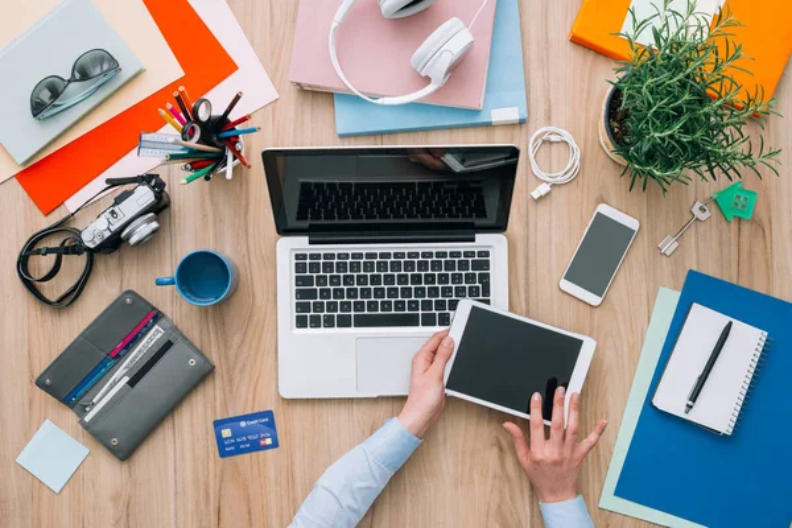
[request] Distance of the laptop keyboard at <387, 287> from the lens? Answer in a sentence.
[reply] It's roughly 1119mm from the lens.
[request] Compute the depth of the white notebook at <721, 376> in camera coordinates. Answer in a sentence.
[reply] That's 1116mm.
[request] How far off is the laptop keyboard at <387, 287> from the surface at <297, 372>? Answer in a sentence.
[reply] It comes to 172mm.
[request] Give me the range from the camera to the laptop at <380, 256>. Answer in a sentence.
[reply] The laptop at <380, 256> sits about 1119mm away.
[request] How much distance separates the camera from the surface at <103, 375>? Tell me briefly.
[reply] Approximately 1131mm.
